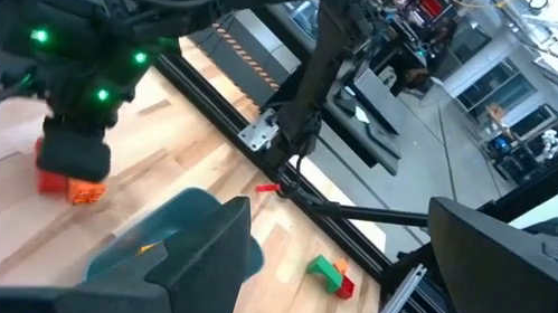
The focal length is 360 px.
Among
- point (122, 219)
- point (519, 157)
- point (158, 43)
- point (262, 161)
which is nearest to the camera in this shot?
point (158, 43)

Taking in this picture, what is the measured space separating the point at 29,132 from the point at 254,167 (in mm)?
379

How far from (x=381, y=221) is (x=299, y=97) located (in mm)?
298

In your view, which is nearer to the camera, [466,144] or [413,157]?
[413,157]

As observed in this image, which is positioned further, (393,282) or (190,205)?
(393,282)

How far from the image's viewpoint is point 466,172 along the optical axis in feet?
15.096

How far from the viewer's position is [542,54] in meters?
4.113

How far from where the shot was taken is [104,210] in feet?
1.583

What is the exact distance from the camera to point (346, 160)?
3.114m

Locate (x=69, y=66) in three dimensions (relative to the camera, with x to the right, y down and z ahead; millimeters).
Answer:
(-191, -83, 345)

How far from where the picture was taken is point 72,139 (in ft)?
1.224

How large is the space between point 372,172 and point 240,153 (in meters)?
2.748

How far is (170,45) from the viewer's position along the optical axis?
0.375m

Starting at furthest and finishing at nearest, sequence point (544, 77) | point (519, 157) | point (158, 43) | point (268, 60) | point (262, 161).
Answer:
point (519, 157) > point (544, 77) > point (268, 60) > point (262, 161) > point (158, 43)

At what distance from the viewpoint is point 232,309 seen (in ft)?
0.301

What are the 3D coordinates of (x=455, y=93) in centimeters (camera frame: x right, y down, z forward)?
(245.3, -87.6, 481.6)

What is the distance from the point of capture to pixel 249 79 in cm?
283.6

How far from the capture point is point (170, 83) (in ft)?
2.419

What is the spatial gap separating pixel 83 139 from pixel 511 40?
17.038 feet

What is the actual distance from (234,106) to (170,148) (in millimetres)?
239

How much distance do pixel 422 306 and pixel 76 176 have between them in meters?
0.741

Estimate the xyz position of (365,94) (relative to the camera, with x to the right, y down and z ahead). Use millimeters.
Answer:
(310, -223, 1278)

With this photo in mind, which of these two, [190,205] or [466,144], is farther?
[466,144]
